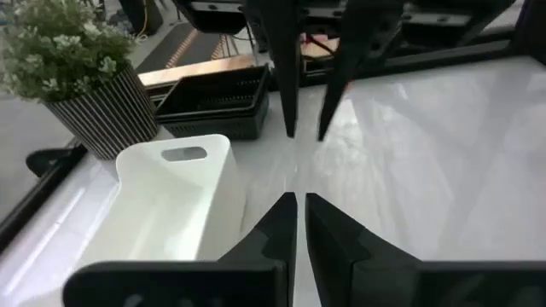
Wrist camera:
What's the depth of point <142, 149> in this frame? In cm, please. 31 centimeters
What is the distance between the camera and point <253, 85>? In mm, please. 437 millimeters
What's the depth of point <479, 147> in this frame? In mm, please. 305 millimeters
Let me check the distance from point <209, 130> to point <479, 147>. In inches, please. 13 inches
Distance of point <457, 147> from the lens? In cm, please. 31 centimeters
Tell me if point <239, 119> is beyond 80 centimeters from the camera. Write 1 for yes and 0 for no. 0
